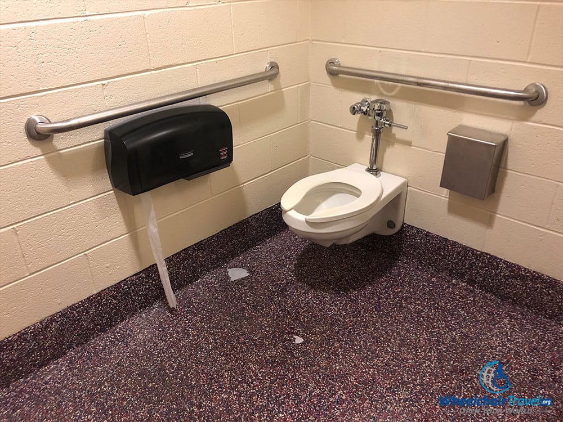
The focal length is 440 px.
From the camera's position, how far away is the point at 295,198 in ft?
5.88

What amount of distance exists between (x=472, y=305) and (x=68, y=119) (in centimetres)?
164

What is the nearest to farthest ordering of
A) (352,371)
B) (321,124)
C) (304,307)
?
(352,371), (304,307), (321,124)

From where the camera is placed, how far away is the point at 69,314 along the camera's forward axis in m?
1.58

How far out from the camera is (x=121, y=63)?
57.0 inches

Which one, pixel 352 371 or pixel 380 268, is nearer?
pixel 352 371

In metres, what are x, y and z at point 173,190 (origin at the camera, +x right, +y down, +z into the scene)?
(-0.43, -0.08, 1.74)

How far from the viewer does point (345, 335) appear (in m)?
1.68

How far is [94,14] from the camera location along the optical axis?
4.41ft

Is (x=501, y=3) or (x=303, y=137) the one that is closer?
(x=501, y=3)

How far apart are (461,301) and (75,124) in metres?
1.58

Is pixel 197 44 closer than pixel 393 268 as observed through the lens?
Yes

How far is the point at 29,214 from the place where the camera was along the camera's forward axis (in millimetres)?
1378

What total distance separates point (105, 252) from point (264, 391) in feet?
2.48

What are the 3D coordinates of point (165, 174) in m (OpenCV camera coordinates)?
(-0.41, -0.13, 1.55)

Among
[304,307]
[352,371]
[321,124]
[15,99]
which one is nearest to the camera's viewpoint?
[15,99]

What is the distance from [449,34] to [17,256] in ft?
5.45

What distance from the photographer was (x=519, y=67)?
150cm

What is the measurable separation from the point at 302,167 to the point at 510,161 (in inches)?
39.4

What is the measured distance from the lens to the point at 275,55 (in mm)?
1917

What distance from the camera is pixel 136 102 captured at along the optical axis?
153 cm

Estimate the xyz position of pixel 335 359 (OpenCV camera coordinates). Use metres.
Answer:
(0.19, 0.53, 1.58)

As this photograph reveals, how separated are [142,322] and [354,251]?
102 cm
